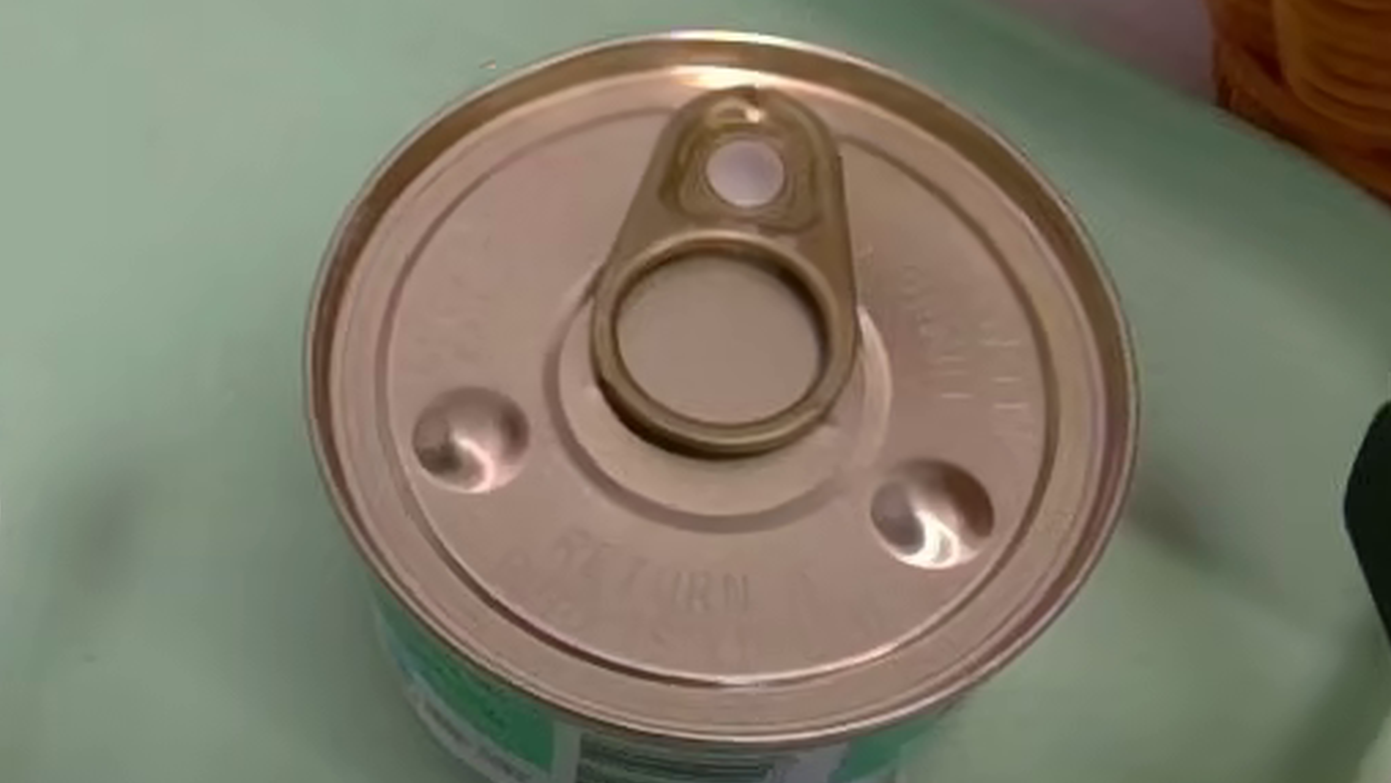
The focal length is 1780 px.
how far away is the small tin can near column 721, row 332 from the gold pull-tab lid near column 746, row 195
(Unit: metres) 0.013 m
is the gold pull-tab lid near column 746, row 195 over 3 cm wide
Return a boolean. False
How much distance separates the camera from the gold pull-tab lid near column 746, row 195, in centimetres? 14.6 cm
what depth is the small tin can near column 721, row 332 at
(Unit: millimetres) 142 mm
